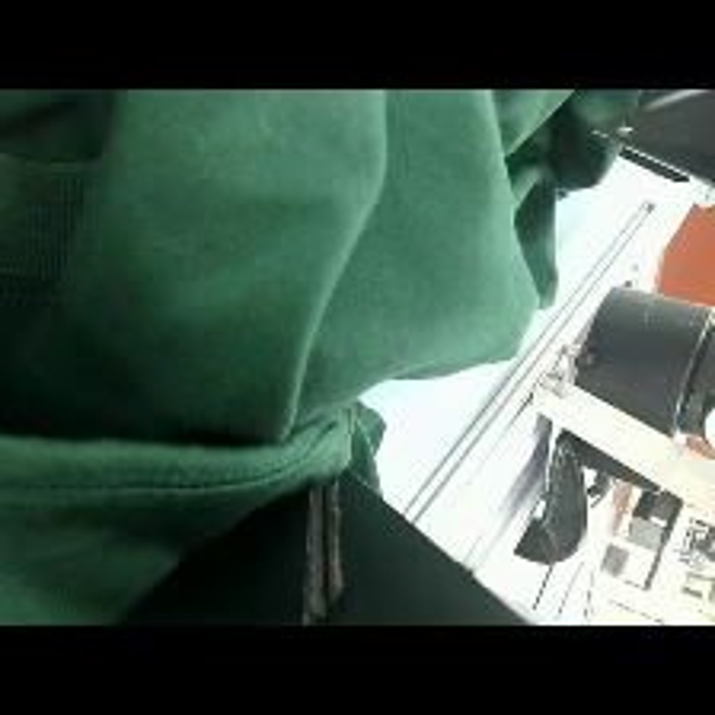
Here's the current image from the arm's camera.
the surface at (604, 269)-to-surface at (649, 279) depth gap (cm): 14.7
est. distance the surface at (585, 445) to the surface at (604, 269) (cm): 13.1
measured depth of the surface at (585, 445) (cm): 56.7
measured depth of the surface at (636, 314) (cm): 55.5
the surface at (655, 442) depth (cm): 44.0
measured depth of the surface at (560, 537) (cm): 60.6
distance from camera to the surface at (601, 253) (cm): 56.9
